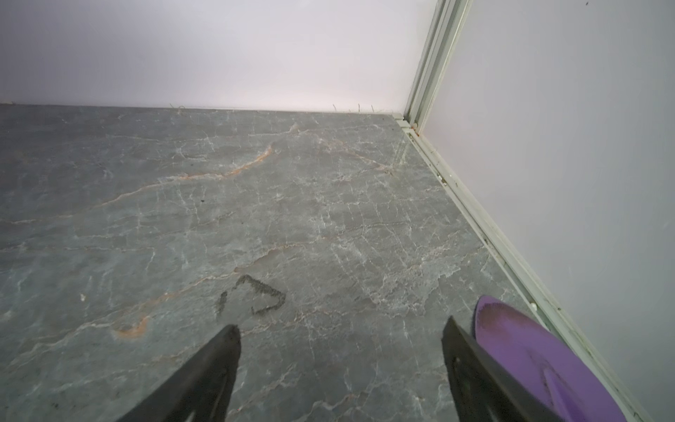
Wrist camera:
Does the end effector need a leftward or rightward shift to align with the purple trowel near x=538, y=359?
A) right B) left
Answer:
A) right
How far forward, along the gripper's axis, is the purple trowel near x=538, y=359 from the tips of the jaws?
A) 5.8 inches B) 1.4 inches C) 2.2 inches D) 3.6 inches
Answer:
B) 1.4 inches
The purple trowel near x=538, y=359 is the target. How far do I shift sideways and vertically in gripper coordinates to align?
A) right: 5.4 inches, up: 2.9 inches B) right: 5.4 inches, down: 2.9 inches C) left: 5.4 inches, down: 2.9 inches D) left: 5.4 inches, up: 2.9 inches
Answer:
B) right: 5.4 inches, down: 2.9 inches
